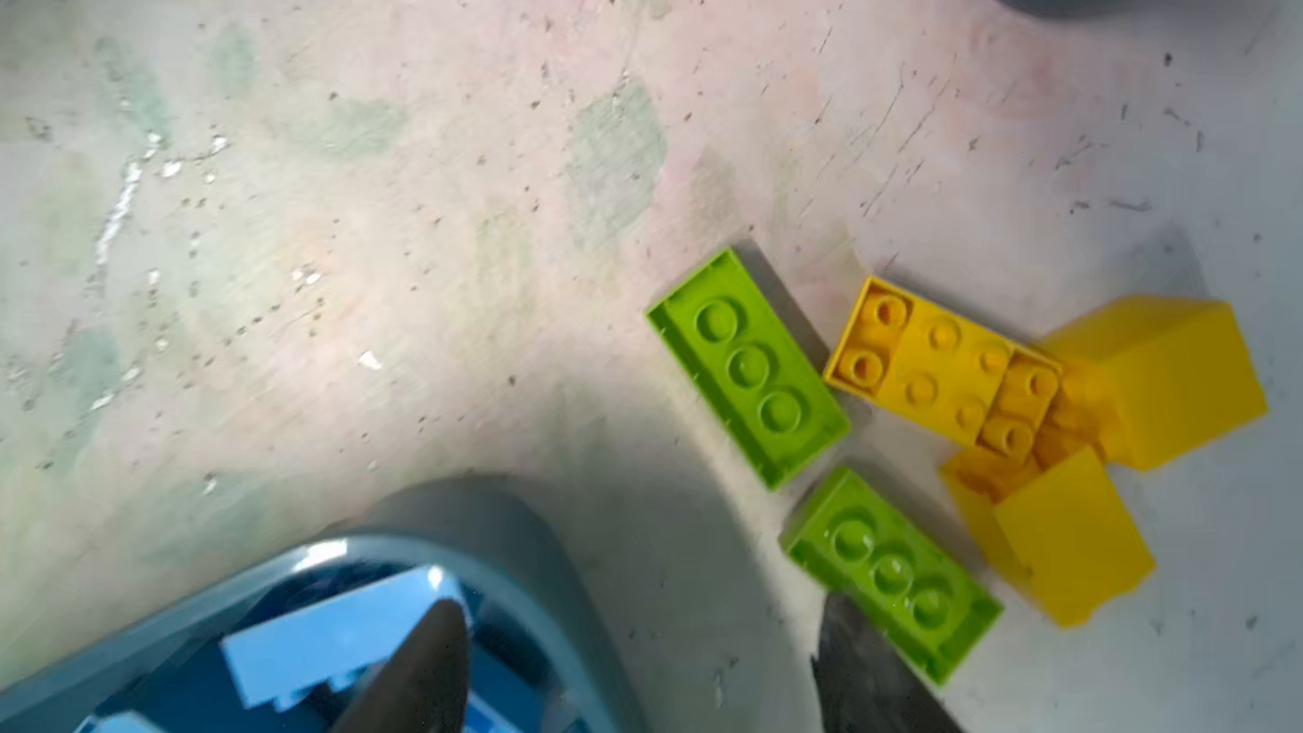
### If a robot wrongly reported which side of the yellow brick near 1161,383 the lime green lego near 715,320 is on, what did it report, right or left?
right

### A point further along the ray from the lime green lego near 715,320 past the yellow brick near 1161,383 lies on which side of the yellow brick near 1161,383, right or left?
right

